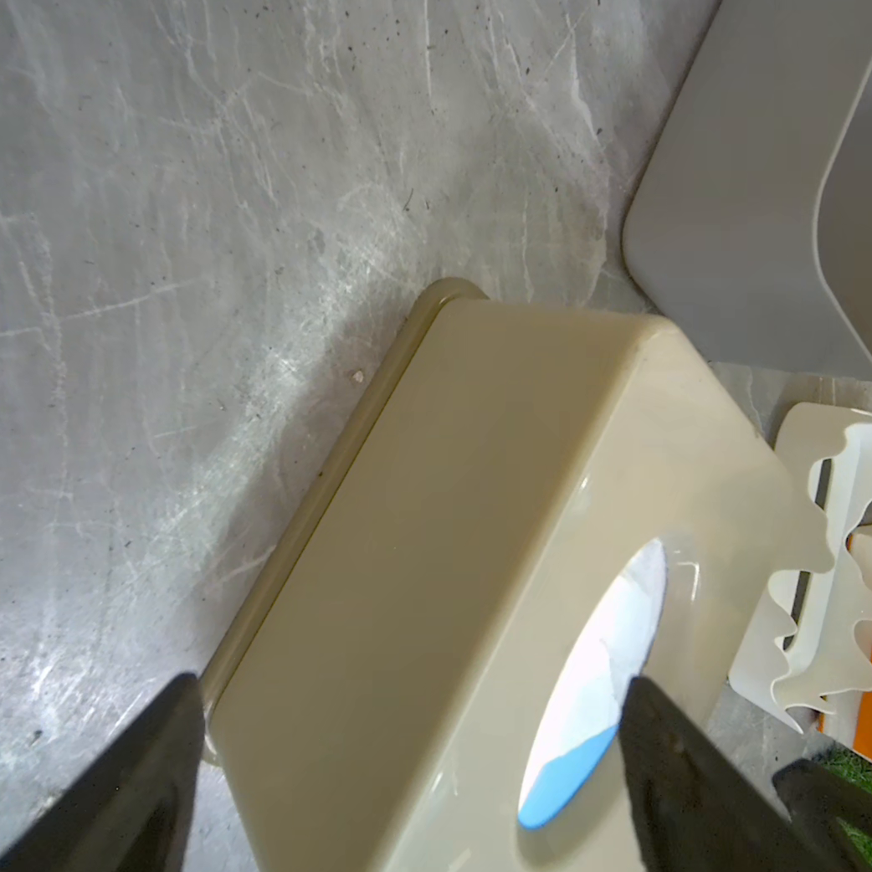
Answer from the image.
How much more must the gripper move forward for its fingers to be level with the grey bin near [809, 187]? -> 146mm
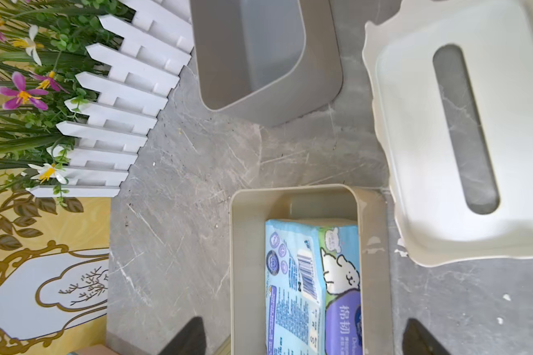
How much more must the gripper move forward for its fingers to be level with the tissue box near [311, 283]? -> 88mm
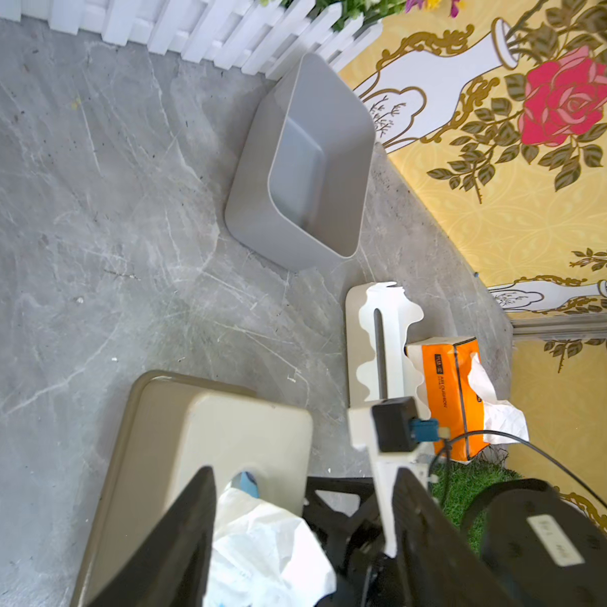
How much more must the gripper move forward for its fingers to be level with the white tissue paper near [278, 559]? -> 56mm
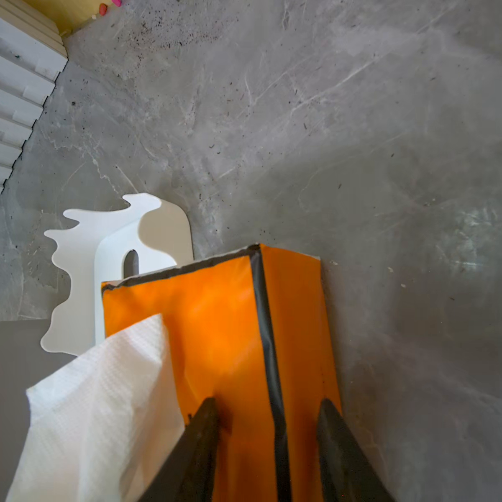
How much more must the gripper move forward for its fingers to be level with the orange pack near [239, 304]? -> 16mm
